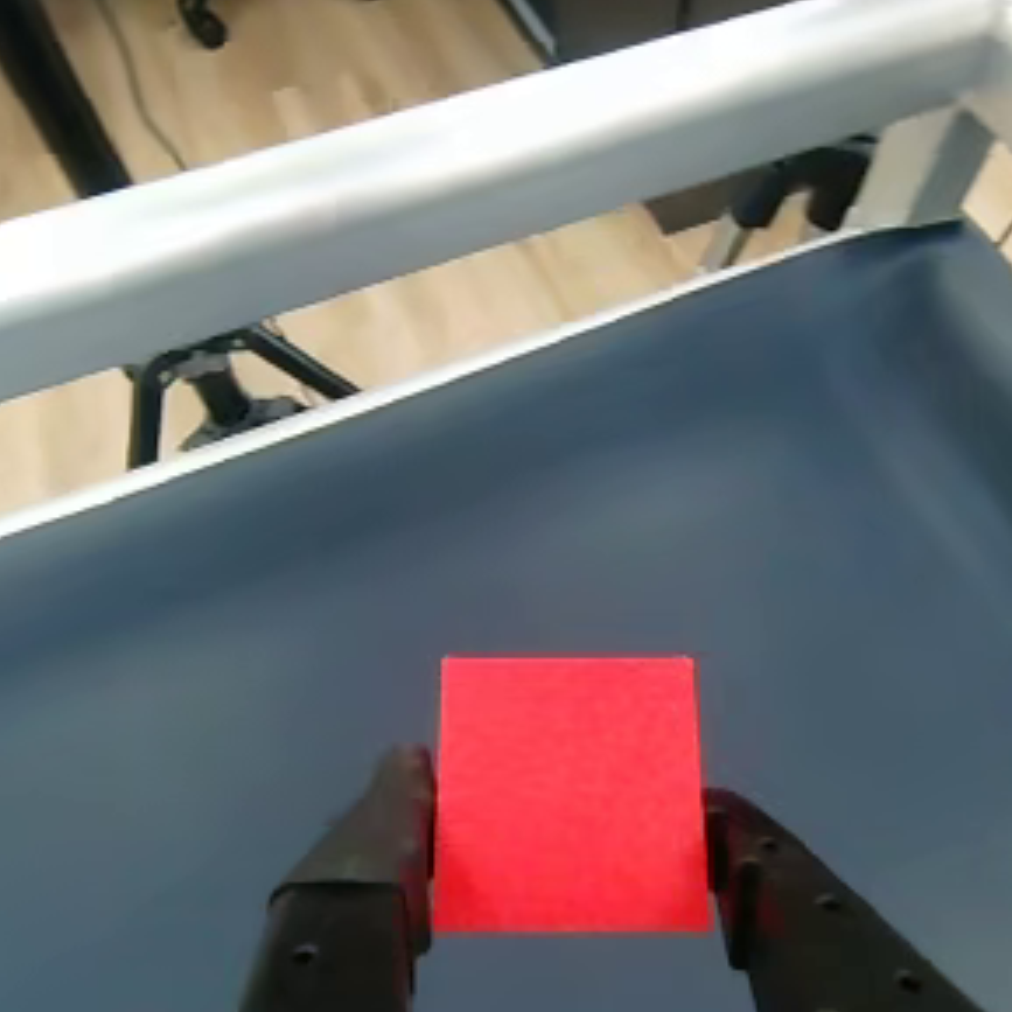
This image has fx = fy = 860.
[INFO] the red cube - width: 38mm
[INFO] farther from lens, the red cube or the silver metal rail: The silver metal rail
